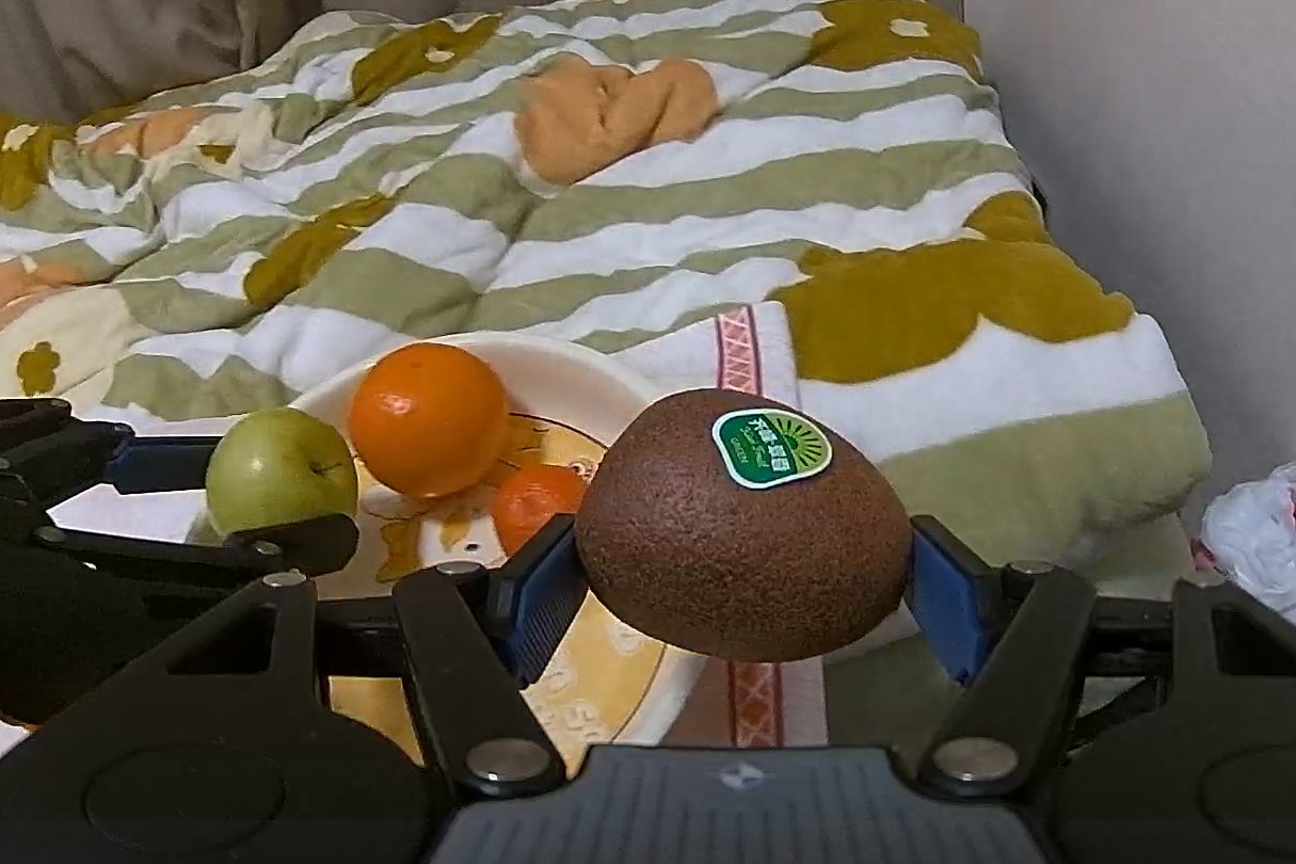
Depth comparison of the striped flowered quilt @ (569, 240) and the apple: the farther is the striped flowered quilt.
The distance between the camera and the green sticker comes out to 12.6 cm.
For the crumpled white bag versus the brown kiwi, the deeper object is the crumpled white bag.
